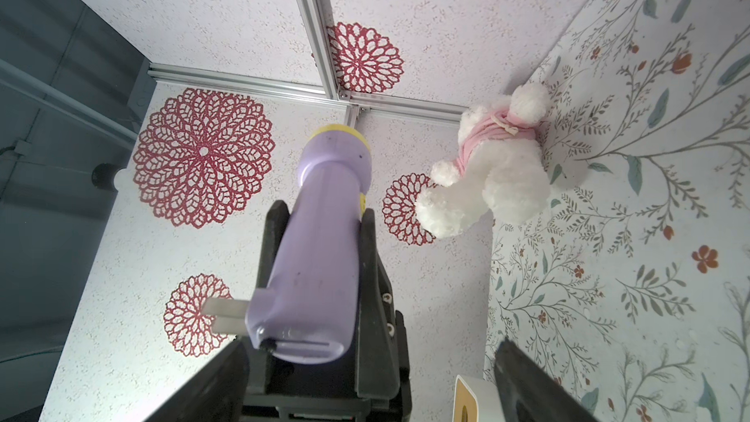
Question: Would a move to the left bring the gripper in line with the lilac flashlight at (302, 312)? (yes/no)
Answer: yes

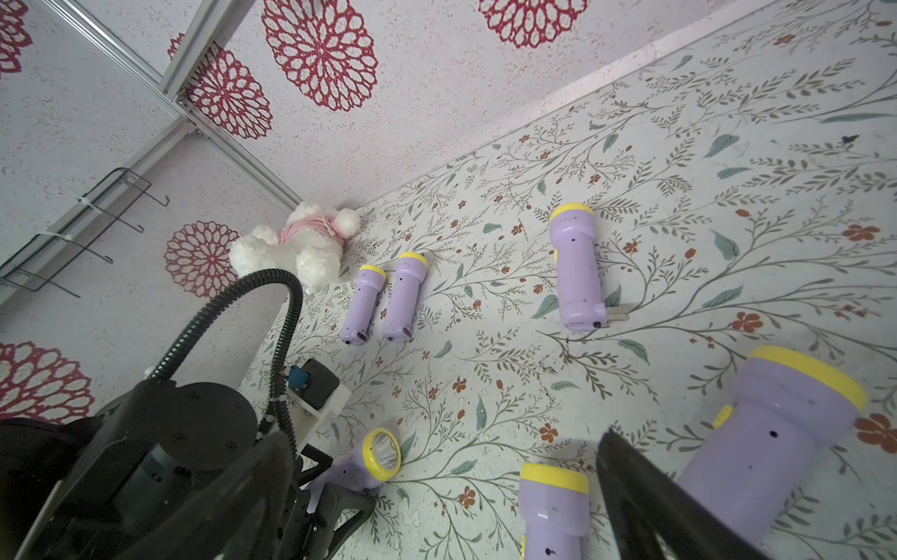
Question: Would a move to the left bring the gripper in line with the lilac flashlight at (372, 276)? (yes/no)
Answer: yes

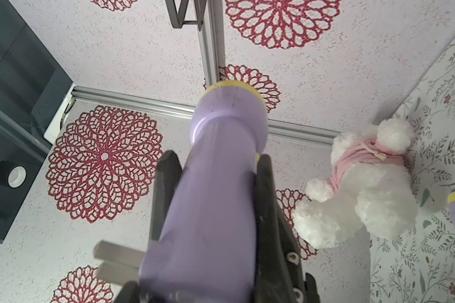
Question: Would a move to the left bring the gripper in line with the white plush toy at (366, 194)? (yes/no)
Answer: no

